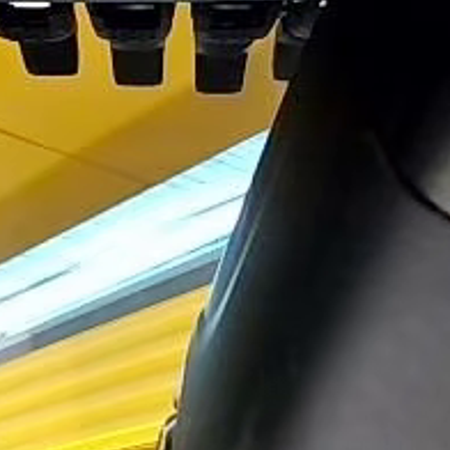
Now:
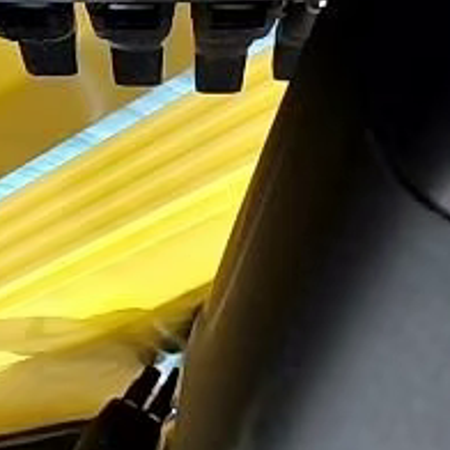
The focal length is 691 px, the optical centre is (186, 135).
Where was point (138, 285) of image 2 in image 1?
out of view
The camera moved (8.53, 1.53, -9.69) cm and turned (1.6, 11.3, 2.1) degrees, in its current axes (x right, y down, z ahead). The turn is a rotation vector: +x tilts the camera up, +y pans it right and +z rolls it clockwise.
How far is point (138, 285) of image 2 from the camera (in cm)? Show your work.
In image 1: out of view, so can't triangulate
Estimated depth ~ 33.8 cm
